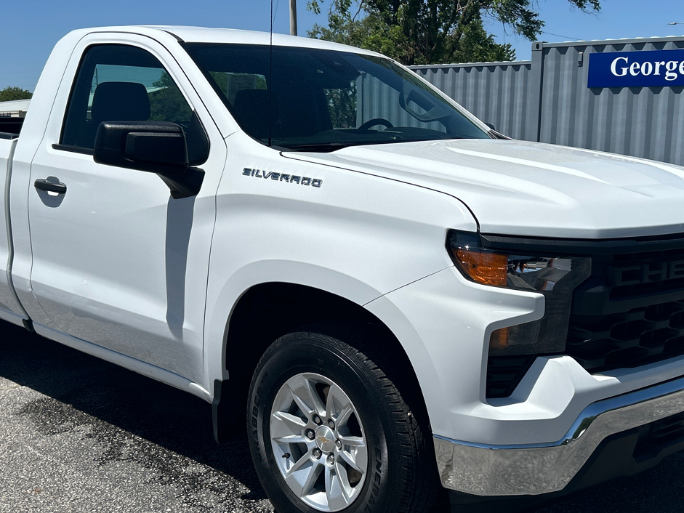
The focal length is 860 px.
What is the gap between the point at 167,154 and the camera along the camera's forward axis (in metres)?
3.16

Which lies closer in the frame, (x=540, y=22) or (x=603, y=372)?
(x=603, y=372)

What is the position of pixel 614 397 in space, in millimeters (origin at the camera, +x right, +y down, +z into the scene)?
(837, 432, 2625)

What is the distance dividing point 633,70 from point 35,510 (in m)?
11.2

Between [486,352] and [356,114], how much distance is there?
69.3 inches

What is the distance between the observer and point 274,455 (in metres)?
3.16

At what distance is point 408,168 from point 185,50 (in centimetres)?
127

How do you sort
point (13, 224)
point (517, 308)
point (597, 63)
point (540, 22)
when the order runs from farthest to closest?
point (540, 22) > point (597, 63) > point (13, 224) > point (517, 308)

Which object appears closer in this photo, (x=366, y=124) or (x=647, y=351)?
(x=647, y=351)

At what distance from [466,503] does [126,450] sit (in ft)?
6.35

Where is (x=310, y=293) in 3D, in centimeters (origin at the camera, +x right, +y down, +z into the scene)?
(-11, 13, 307)

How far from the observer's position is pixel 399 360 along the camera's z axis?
9.14 feet

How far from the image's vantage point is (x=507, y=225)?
8.30ft

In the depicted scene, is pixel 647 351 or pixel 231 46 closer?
pixel 647 351

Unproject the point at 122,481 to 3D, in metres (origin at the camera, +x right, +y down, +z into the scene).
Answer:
(-0.93, 0.95, 3.68)

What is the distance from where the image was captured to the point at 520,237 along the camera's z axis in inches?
99.5

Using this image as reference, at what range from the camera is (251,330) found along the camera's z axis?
3360 mm

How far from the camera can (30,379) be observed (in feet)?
16.7

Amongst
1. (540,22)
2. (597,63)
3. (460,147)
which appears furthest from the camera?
(540,22)

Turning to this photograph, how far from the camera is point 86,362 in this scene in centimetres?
543

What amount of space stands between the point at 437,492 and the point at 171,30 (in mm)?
2371

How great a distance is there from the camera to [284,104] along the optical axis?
3.64 metres

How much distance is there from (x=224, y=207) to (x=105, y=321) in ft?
3.09
